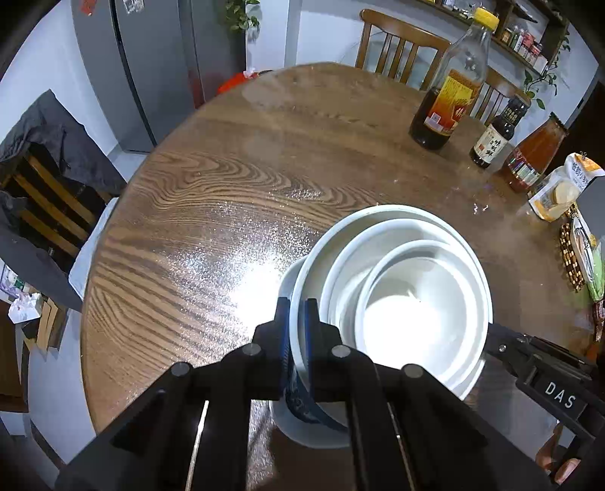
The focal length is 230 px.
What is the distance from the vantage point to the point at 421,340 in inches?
4.92

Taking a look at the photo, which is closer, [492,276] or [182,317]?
[182,317]

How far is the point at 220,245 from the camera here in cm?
19.9

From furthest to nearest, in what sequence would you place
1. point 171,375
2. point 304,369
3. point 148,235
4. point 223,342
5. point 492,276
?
1. point 492,276
2. point 148,235
3. point 223,342
4. point 304,369
5. point 171,375

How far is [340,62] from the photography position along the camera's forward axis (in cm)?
99.0

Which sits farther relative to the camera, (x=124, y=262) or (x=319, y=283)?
(x=124, y=262)

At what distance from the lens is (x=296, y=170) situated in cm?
24.4

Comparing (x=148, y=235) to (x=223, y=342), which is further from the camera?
(x=148, y=235)

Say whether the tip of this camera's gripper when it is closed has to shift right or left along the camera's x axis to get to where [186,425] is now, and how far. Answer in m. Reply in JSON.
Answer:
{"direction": "left", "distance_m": 0.035}

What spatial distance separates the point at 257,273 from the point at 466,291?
6.31 inches

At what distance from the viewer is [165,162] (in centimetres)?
23.6

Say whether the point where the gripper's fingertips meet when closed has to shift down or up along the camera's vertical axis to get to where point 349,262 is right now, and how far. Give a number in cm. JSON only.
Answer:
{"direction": "up", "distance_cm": 2.7}

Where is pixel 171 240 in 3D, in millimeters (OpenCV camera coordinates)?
(-126, -6, 196)

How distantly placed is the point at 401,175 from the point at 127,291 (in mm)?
328

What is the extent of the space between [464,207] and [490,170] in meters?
0.167

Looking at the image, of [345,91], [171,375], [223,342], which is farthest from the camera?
[345,91]

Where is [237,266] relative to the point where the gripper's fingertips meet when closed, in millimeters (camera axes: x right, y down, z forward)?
(-57, -18, 62)

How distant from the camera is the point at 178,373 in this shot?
6.2 centimetres

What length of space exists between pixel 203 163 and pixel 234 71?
3.898 ft

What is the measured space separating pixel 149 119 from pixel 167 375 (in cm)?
140.7

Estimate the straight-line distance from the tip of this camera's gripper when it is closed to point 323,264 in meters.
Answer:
0.028

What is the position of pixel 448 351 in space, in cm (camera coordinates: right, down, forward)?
(9.0, 6.5, 11.3)

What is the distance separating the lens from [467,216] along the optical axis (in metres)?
0.249

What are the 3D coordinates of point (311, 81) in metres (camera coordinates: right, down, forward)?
(0.015, -0.309, 0.351)

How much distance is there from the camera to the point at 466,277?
0.121m

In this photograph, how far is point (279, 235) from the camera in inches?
8.21

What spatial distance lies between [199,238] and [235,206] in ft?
0.156
